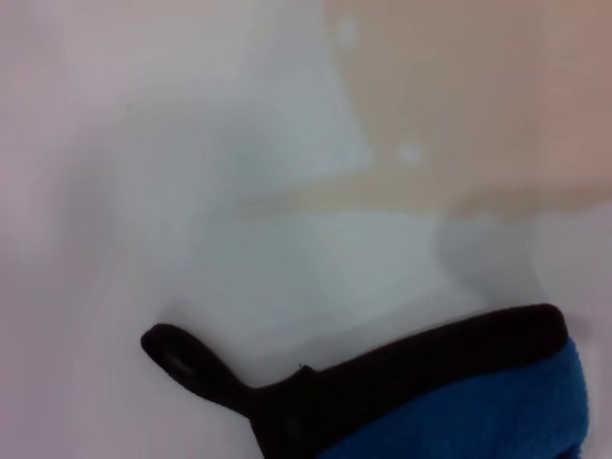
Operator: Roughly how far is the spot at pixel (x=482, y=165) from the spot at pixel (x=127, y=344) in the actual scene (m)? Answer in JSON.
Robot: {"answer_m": 0.130}
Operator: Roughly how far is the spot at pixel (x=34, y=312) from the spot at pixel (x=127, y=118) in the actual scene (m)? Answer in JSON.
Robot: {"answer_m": 0.069}
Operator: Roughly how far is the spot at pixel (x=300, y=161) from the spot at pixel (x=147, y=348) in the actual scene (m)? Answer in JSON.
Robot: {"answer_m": 0.078}
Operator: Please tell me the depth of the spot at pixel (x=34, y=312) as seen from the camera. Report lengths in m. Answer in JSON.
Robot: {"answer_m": 0.185}
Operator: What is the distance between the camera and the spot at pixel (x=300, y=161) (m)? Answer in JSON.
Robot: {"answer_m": 0.191}
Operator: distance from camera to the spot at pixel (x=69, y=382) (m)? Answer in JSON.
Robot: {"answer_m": 0.185}
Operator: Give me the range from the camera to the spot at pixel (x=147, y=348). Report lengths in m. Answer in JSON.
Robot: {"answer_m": 0.185}
